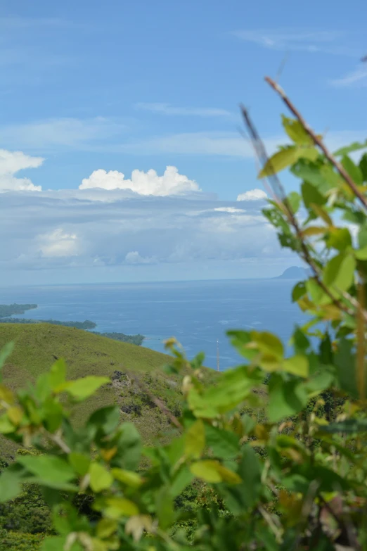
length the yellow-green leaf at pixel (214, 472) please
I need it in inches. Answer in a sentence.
I'd put the yellow-green leaf at pixel (214, 472) at 2.0 inches.
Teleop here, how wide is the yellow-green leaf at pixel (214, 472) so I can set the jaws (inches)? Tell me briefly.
Somewhere near 0.8 inches.
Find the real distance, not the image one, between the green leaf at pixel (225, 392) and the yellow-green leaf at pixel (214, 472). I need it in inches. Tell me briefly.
Best guess: 3.1 inches.
